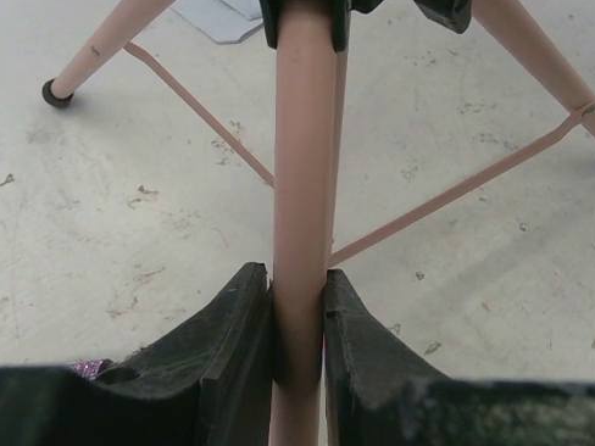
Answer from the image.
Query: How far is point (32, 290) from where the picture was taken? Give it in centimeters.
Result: 32.7 cm
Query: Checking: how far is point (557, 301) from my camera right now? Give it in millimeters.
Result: 313 mm
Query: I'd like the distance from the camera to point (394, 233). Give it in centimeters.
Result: 33.8 cm
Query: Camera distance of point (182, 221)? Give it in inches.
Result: 13.6 in
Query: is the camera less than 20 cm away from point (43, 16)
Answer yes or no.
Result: no
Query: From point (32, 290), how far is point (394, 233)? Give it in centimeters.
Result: 22.7 cm
